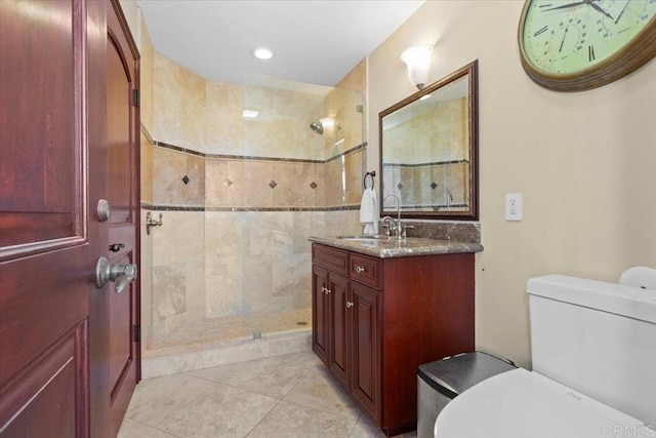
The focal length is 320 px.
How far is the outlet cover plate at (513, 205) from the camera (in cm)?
137.1
